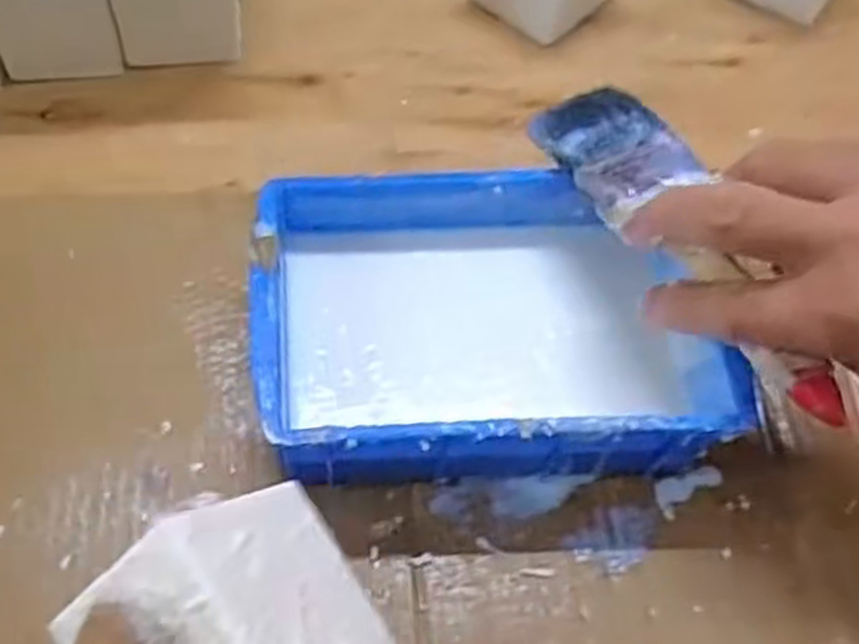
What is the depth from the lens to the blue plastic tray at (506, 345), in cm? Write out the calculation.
Edge pixels: (251, 383), (751, 367)
Physical span across the line of sight ≈ 22.9 cm
Apparent span = √((751 - 251)² + (383 - 367)²) = 500 px
Focal length ≈ 920 px
Depth = focal length · physical span / apparent span = 920 · 22.9 / 500 = 42.1 cm
